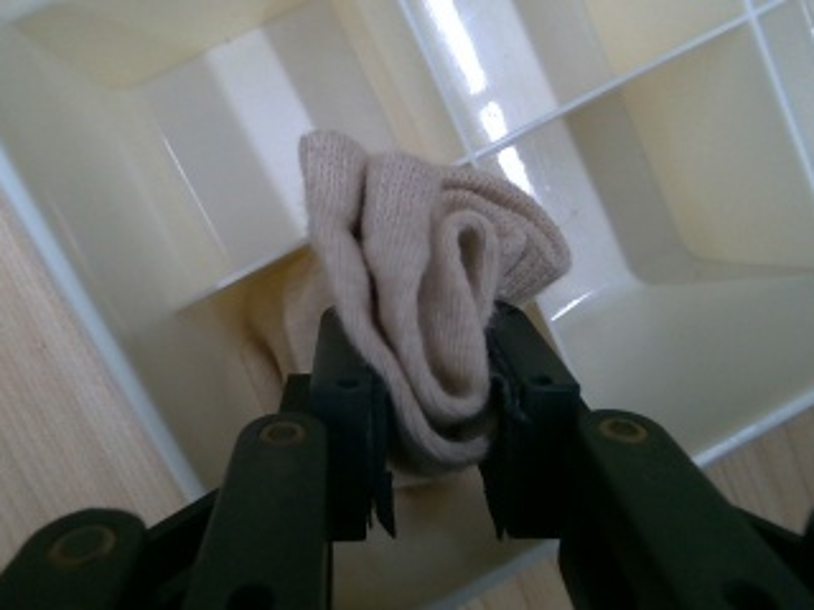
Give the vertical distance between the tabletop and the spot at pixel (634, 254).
Its height is 0 cm.
